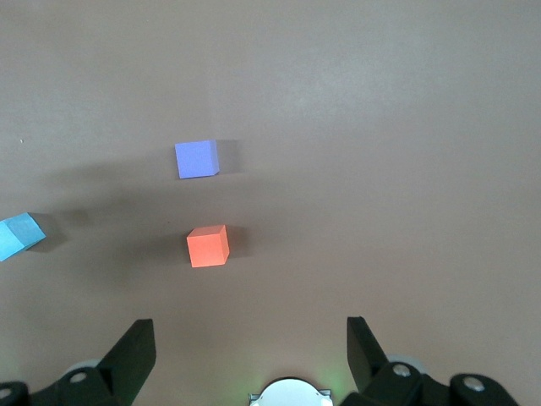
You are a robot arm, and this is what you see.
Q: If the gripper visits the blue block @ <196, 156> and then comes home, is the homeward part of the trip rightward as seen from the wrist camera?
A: yes
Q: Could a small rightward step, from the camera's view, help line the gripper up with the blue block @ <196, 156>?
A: no
